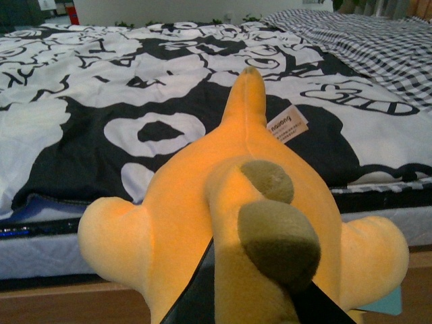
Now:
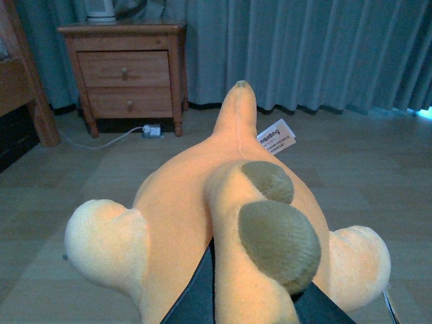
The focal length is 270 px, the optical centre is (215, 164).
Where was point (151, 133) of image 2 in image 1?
hidden
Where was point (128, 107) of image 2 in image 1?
hidden
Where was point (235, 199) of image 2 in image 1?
moved
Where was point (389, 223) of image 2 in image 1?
hidden
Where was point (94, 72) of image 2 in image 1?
hidden
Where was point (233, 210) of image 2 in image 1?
moved
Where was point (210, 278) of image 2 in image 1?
on the gripper
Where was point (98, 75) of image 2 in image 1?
hidden
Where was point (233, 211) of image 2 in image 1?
moved
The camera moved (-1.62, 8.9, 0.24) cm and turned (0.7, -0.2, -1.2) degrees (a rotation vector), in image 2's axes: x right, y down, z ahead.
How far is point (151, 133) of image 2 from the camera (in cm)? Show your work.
Match in image 1: hidden, so can't triangulate
Estimated depth ≈ 128.2 cm
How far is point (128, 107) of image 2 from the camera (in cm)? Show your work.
Match in image 1: hidden, so can't triangulate
Estimated depth ≈ 123.6 cm
